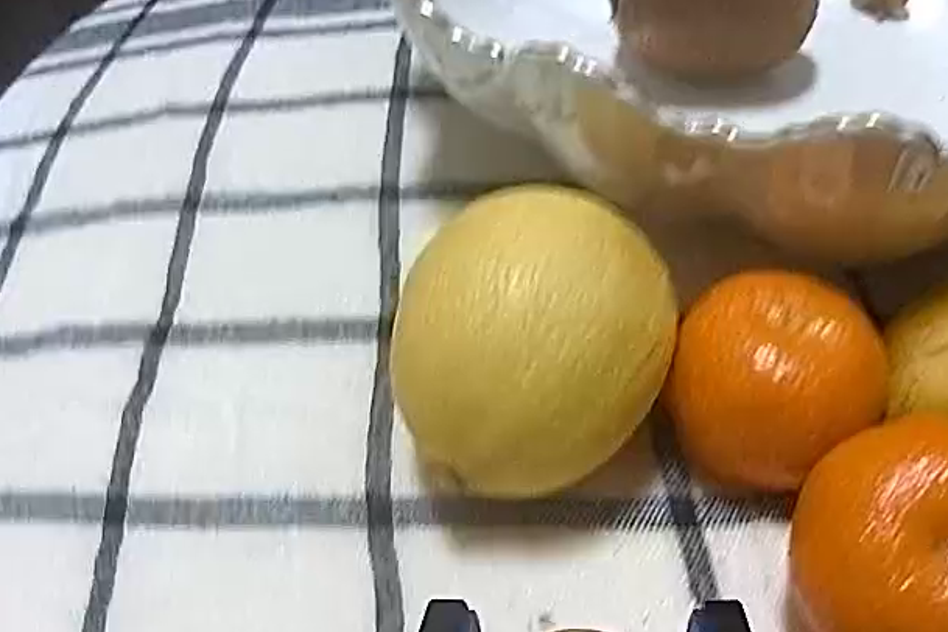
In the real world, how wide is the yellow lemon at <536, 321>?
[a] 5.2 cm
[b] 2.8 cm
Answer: a
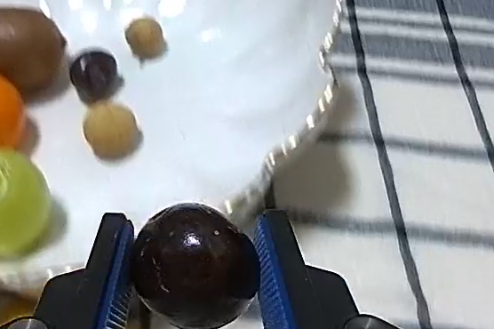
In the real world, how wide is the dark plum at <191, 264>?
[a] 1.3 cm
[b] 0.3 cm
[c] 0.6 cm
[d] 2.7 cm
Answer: d
